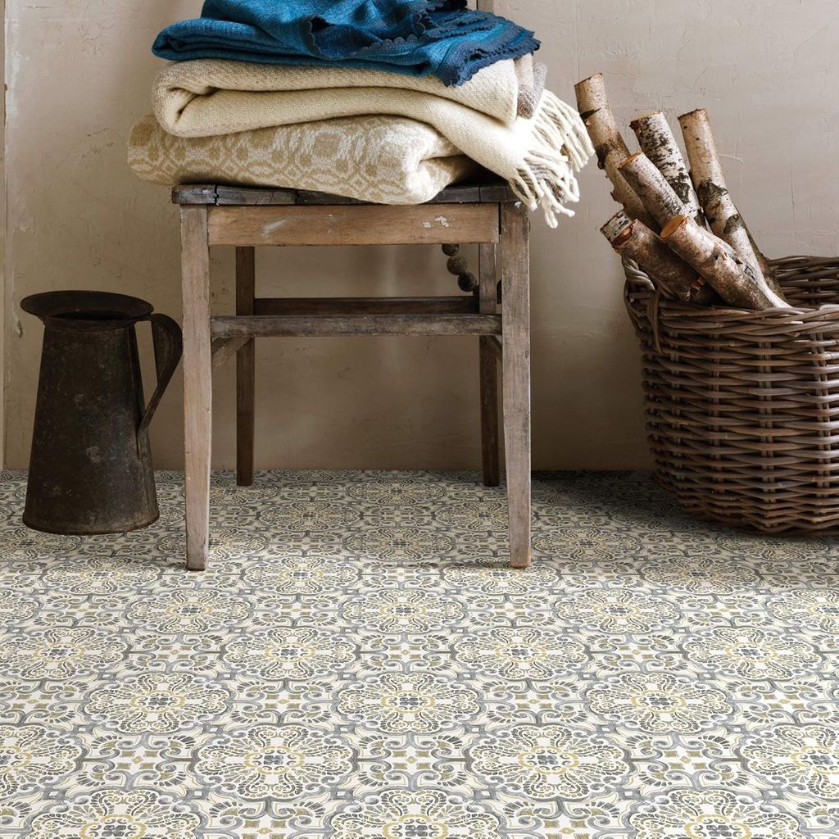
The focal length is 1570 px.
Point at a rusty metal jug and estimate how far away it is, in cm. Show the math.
Location: (95, 414)
Opposite edges: (86, 532), (103, 292)
Span in pixels = sqrt((103 - 86)**2 + (532 - 292)**2) = 241 px
True span ~ 29.4 cm
Depth = focal length * true span / span in pixels = 1570 * 29.4 / 241 = 191.5 cm
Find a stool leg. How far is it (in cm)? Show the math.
Location: (198, 383)
Opposite edges: (196, 206), (198, 569)
Span in pixels = sqrt((198 - 196)**2 + (569 - 206)**2) = 363 px
True span ~ 41.3 cm
Depth = focal length * true span / span in pixels = 1570 * 41.3 / 363 = 178.6 cm
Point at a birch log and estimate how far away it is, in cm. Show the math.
Location: (719, 192)
Opposite edges: (684, 115), (776, 292)
Span in pixels = sqrt((776 - 684)**2 + (292 - 115)**2) = 199 px
True span ~ 25.3 cm
Depth = focal length * true span / span in pixels = 1570 * 25.3 / 199 = 199.6 cm
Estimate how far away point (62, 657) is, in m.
1.568
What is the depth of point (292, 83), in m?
1.698
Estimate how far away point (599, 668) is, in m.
1.550
